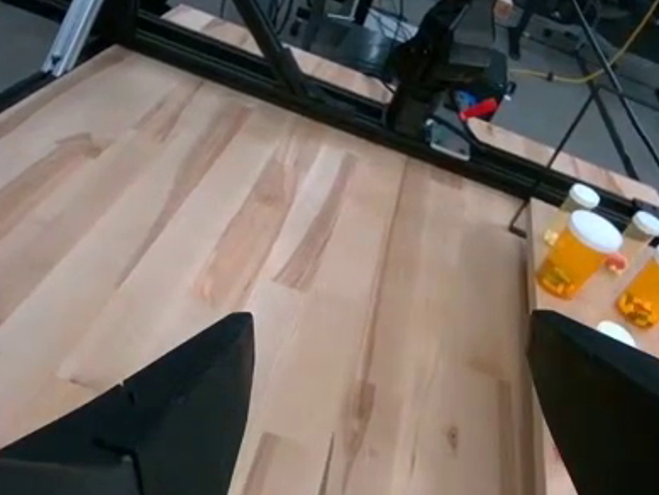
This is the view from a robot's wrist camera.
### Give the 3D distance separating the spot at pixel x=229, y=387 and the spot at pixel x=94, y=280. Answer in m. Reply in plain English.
The distance from the spot at pixel x=229, y=387 to the spot at pixel x=94, y=280 is 0.345 m.

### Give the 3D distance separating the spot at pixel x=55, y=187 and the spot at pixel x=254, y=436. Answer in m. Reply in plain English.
The distance from the spot at pixel x=55, y=187 to the spot at pixel x=254, y=436 is 0.266 m.

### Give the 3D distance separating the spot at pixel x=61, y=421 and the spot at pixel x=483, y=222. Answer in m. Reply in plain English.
The distance from the spot at pixel x=61, y=421 to the spot at pixel x=483, y=222 is 0.577 m.

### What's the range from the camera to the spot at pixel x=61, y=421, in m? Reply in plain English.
The camera sees the spot at pixel x=61, y=421 at a depth of 0.066 m.

